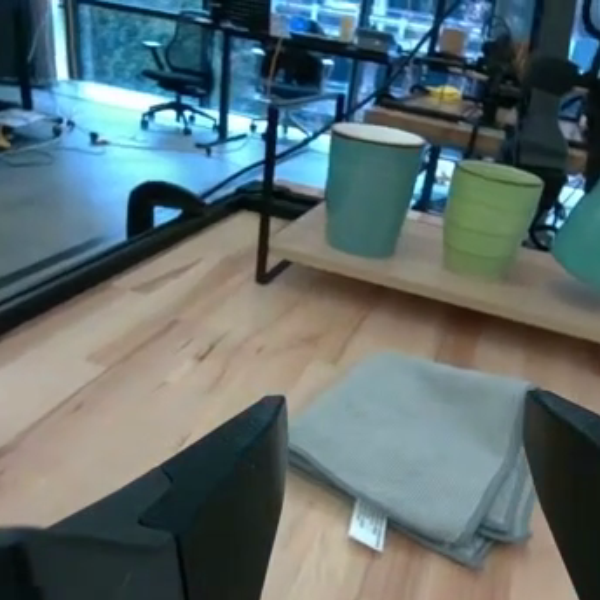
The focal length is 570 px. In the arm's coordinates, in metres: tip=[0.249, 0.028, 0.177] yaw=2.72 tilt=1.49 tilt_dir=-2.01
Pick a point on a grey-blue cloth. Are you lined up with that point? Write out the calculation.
Grey-blue cloth: at (405, 436)
Spot straight below the gripper: below the image
Error right in the image ~ 0.057 m
Error up in the image ~ 0.223 m
Image right, in the arm's axes = (cos(yaw), sin(yaw)) = (cos(2.72), sin(2.72)) = (-0.912, 0.409)
Image up, in the arm's axes = (-sin(yaw), cos(yaw)) = (-0.409, -0.912)
Move = error right * image right + error up * image up = 0.057 * (-0.912, 0.409) + 0.223 * (-0.409, -0.912) = (-0.143, -0.180) m
Target = tip + move = (0.249, 0.028) + (-0.143, -0.180) = (0.106, -0.152) m
Length of the move = sqrt((-0.143)**2 + (-0.180)**2) = 0.230 m
Lined up (within 0.02 m)? 0.230 >= 0.02, so no
